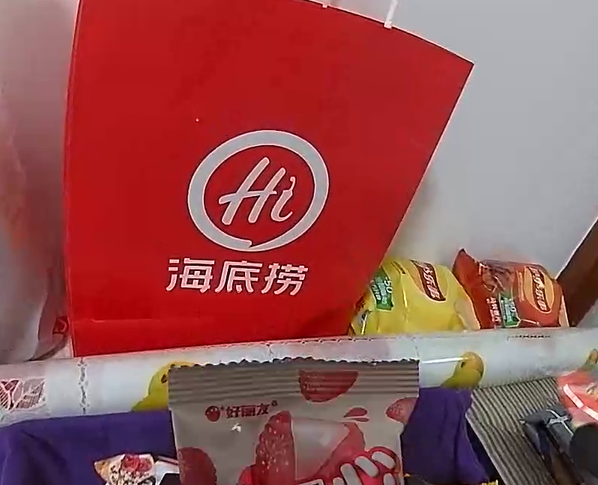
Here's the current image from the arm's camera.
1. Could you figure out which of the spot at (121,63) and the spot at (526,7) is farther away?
the spot at (526,7)
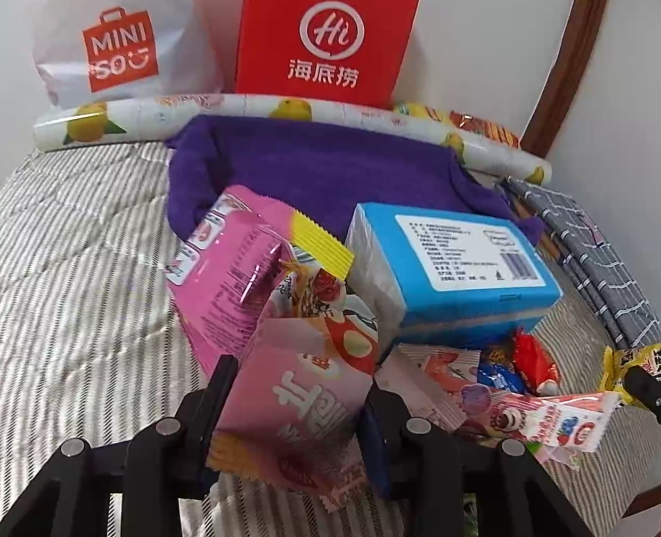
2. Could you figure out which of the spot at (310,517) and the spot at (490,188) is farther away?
the spot at (490,188)
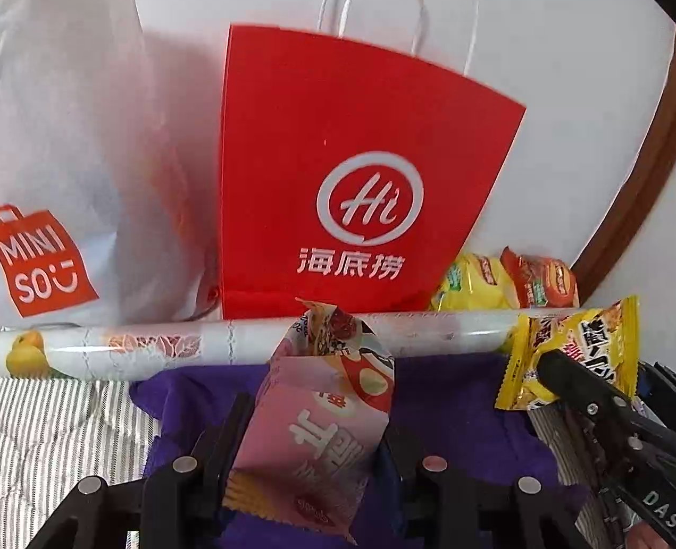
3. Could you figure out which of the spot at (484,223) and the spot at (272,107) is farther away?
the spot at (484,223)
